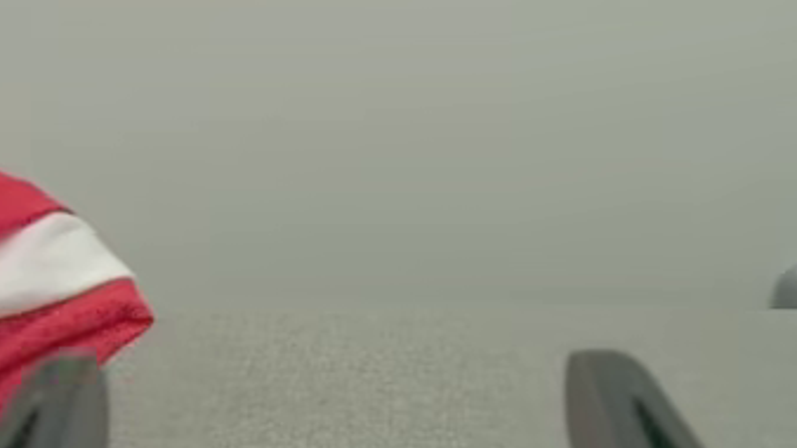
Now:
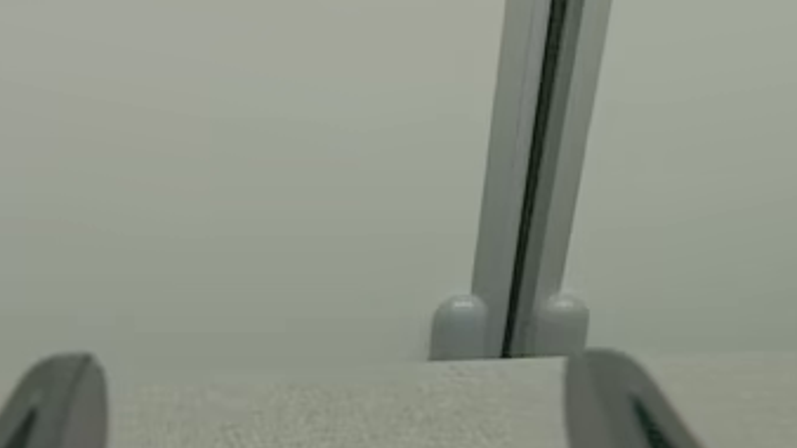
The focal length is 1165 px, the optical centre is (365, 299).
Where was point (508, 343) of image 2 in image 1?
out of view
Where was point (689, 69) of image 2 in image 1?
out of view
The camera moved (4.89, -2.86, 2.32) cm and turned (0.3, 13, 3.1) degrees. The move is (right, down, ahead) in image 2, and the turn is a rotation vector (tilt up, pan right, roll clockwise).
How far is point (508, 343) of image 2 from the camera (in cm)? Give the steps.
Match in image 1: out of view, so can't triangulate
Depth ≈ 86.2 cm
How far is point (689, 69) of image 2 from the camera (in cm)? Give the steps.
Match in image 1: out of view, so can't triangulate
Depth ≈ 77.1 cm
